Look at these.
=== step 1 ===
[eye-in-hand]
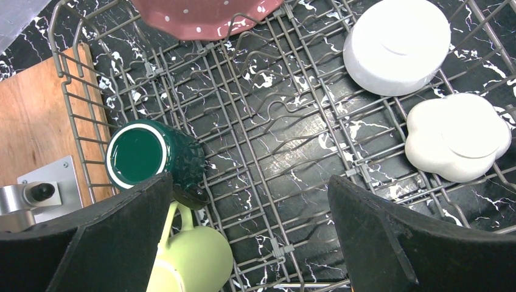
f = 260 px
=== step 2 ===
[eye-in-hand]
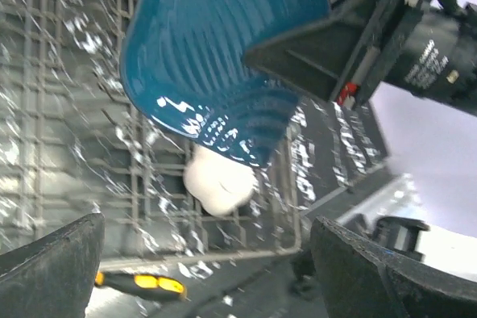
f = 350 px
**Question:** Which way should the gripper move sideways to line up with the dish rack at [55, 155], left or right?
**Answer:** Left.

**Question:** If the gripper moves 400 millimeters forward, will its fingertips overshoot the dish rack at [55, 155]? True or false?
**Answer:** True.

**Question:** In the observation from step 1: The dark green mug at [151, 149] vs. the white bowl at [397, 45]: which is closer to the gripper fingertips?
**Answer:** The dark green mug.

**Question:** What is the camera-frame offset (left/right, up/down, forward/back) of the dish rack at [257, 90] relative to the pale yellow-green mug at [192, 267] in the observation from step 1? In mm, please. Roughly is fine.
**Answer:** 63 millimeters to the right, 190 millimeters up and 107 millimeters forward.

